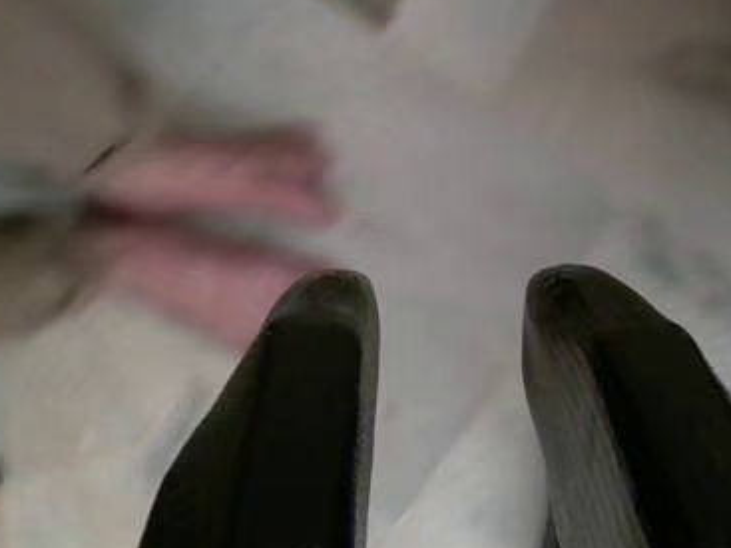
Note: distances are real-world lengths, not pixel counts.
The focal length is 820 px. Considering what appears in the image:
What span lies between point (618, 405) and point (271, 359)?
0.03 metres

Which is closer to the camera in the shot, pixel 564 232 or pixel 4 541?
pixel 564 232

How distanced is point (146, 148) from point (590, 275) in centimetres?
50.0

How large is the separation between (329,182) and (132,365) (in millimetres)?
232

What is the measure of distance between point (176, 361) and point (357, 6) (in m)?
0.33

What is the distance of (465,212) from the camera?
629 mm

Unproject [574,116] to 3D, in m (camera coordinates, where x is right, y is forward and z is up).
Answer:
(0.162, 0.610, 0.123)

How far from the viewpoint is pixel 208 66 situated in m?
0.67

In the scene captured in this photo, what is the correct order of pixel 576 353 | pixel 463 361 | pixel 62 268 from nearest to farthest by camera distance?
1. pixel 576 353
2. pixel 62 268
3. pixel 463 361

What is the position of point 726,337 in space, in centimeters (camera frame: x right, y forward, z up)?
(27.2, 59.8, -4.7)

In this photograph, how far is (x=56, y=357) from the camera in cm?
70.8

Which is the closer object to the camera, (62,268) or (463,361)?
(62,268)

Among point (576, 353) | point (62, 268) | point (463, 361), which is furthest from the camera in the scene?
point (463, 361)

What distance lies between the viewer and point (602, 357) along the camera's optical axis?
0.07 m

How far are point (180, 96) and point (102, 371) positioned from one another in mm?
245

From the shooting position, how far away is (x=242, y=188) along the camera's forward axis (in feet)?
1.99

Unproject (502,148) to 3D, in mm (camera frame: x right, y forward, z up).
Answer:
(108, 621, 100)

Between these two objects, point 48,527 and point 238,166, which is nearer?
point 238,166

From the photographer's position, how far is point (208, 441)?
0.07 m

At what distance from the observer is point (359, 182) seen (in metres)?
0.64

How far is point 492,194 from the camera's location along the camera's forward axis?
24.60 inches

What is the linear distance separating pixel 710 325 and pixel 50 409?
0.55 m

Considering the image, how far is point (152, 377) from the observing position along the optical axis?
688 millimetres
